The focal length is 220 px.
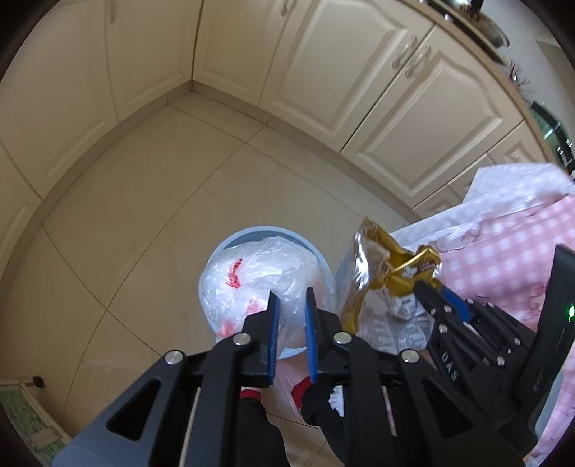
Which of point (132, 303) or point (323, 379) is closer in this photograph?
point (323, 379)

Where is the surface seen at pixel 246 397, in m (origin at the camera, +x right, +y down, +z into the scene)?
(-0.101, 0.363, 0.410)

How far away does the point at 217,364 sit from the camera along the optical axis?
6.4cm

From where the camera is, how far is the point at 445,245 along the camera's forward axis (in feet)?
0.818

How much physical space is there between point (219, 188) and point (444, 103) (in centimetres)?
80.5

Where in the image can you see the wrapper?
(373, 276)

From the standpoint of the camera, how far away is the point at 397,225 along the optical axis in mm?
911

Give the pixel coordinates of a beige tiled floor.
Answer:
[143, 215]

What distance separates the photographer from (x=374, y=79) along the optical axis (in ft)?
1.740

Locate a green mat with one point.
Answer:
(21,416)

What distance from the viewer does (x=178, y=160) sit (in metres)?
0.701

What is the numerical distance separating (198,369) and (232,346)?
17 millimetres

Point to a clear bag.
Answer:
[251, 283]

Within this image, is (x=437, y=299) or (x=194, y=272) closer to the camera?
(x=437, y=299)

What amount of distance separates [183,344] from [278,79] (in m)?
0.933

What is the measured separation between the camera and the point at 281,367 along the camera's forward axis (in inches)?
20.38

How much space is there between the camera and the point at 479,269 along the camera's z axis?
0.180m

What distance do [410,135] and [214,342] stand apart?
89.7 cm

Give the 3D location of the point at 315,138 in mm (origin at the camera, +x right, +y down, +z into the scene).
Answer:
(104, -416, 837)

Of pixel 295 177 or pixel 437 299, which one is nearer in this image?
pixel 437 299

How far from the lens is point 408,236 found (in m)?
0.391

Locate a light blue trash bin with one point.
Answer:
(325, 268)
